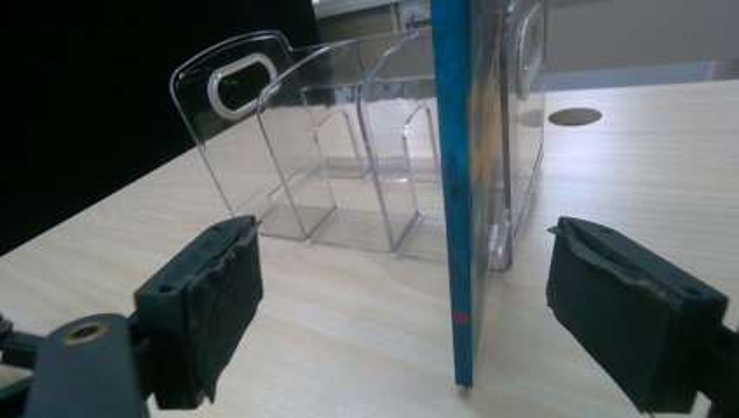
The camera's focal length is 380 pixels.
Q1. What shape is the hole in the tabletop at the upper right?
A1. Round

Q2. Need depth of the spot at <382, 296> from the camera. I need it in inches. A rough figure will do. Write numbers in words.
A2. Ten inches

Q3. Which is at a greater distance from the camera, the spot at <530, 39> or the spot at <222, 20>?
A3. The spot at <222, 20>

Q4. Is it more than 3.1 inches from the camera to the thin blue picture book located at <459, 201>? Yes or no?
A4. Yes

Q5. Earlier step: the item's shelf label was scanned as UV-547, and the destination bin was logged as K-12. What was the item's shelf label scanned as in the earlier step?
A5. The shelf label was scanned as UV-547.

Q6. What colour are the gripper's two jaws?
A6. Black or very dark grey

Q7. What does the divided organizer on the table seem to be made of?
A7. It seems to be made of clear plastic.

